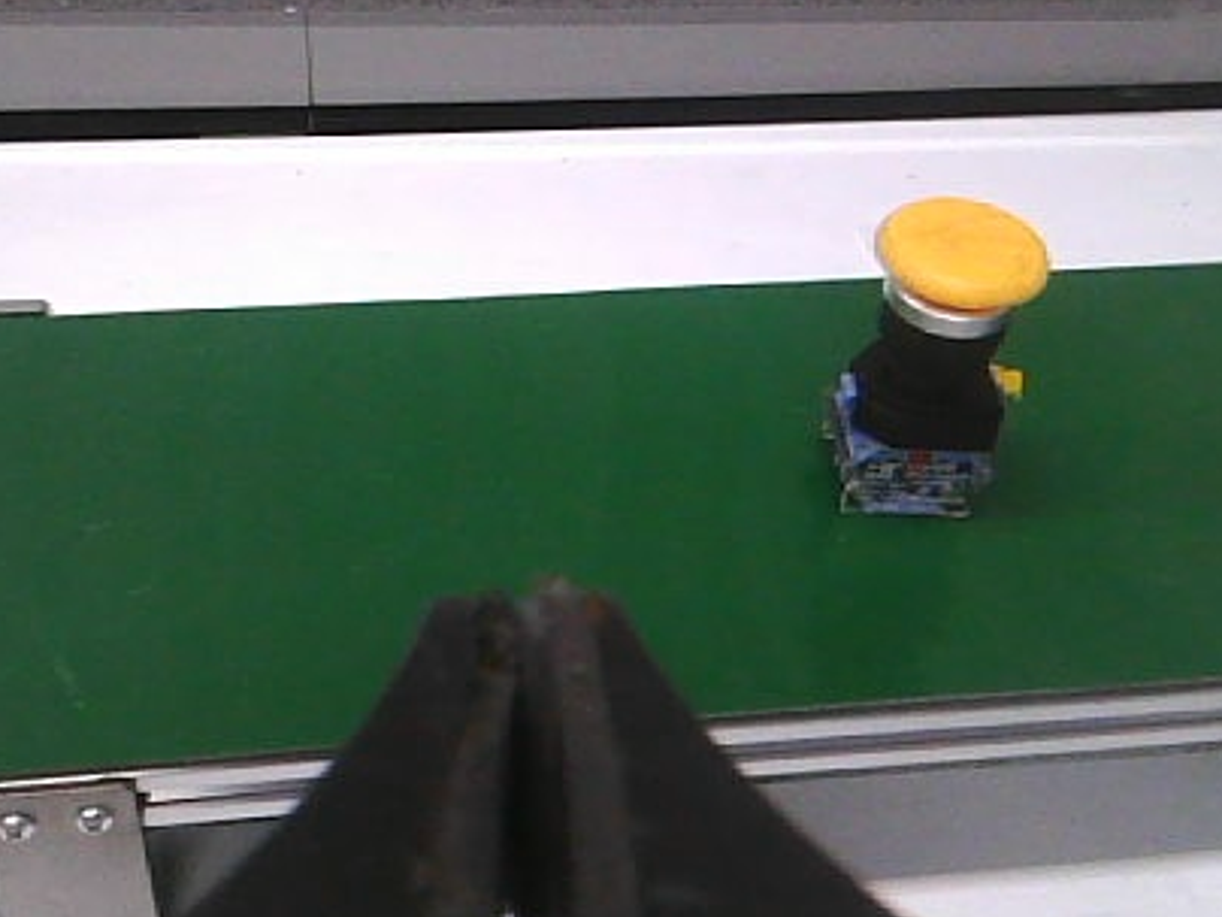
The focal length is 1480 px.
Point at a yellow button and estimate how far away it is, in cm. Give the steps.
Pixel: (954, 252)
Edge pixels: (878, 254), (1045, 254)
Apparent size = 1045 - 878 = 167 px
Real size ≈ 3.5 cm
Depth = focal length · real size / apparent size = 1480 · 3.5 / 167 = 31.0 cm
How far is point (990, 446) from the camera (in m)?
0.351
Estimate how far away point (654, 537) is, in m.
0.357
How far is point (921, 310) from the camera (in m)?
0.331
